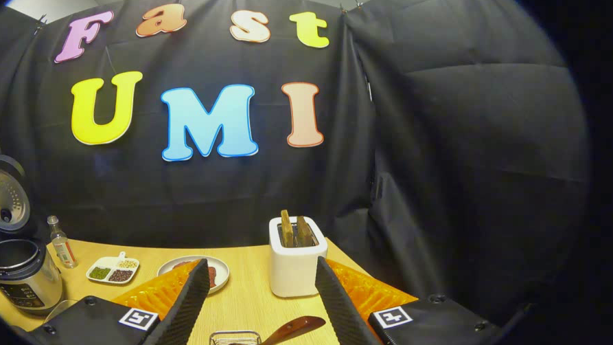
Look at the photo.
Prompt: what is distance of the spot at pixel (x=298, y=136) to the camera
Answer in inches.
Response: Approximately 37.0 in.

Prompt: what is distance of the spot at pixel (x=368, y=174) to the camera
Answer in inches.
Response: Approximately 40.9 in.

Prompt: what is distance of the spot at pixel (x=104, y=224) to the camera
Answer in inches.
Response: Approximately 22.9 in.

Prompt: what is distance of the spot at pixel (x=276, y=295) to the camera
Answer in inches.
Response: Approximately 17.4 in.

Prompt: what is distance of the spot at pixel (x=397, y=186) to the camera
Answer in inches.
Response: Approximately 36.3 in.

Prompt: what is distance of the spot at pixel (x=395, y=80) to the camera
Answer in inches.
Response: Approximately 33.5 in.

